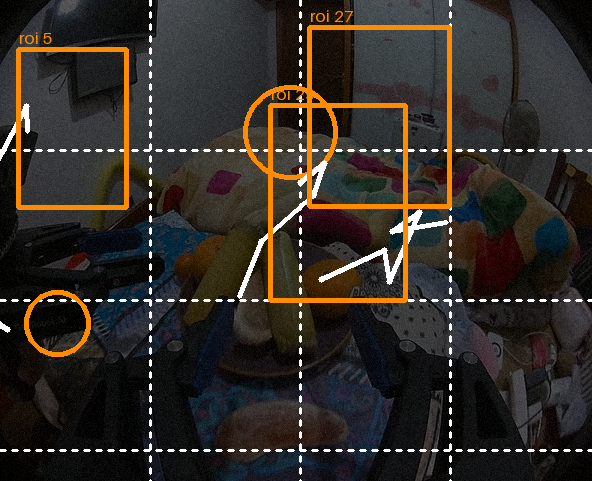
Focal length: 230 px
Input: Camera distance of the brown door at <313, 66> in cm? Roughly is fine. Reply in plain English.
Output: In this image, the depth of the brown door at <313, 66> is roughly 195 cm.
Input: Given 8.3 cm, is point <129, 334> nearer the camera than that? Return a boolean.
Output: False
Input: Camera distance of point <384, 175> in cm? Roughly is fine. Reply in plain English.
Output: Point <384, 175> is at a depth of 75 cm.
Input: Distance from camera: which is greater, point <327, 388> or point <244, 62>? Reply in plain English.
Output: From the camera's viewpoint, the farther of point <327, 388> and point <244, 62> is point <244, 62>.
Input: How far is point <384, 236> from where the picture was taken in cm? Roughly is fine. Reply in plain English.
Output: Point <384, 236> is at a depth of 44 cm.
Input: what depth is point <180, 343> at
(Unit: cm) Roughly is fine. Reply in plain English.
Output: Point <180, 343> has a depth from the camera of 7 cm.
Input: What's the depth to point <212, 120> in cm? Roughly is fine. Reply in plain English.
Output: From the lens, point <212, 120> is about 164 cm away.
